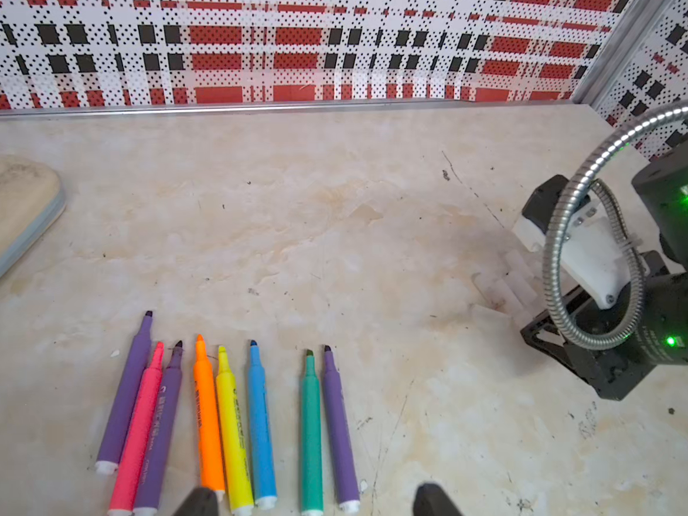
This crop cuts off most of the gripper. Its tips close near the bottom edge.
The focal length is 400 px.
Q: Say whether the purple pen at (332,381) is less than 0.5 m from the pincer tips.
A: Yes.
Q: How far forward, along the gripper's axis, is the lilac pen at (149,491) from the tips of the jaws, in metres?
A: 0.114 m.
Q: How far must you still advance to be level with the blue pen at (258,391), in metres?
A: 0.182 m.
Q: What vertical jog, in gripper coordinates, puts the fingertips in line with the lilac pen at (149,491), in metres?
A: Down 0.146 m.
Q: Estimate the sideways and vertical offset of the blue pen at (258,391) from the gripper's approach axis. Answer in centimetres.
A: Left 4.3 cm; down 12.5 cm.
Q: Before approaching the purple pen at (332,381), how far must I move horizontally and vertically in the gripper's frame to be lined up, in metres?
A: Right 0.016 m; down 0.129 m.
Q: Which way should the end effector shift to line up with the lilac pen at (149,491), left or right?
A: Left.
